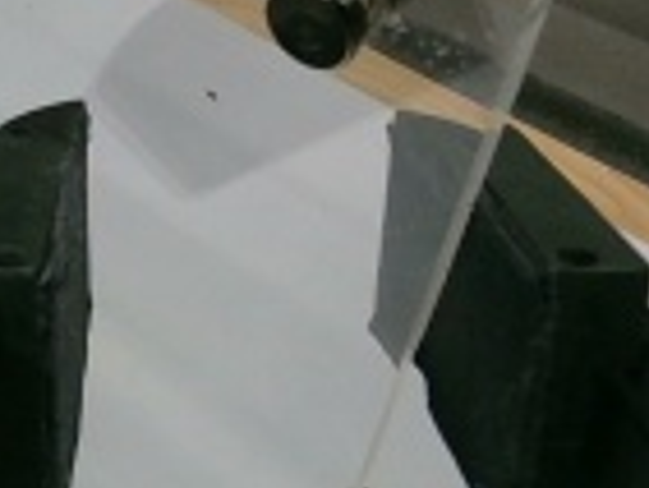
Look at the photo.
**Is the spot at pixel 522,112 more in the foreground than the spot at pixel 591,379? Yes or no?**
no

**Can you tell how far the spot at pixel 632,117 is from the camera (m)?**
1.45

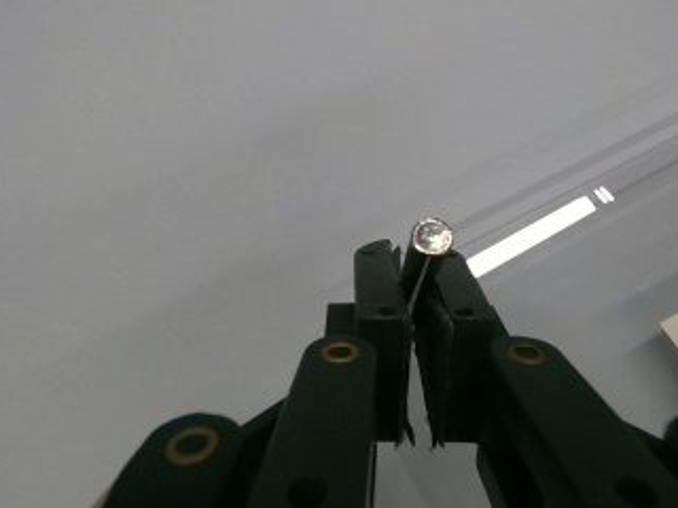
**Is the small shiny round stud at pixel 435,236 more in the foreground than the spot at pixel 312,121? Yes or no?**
yes

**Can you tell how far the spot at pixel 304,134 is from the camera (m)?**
0.18

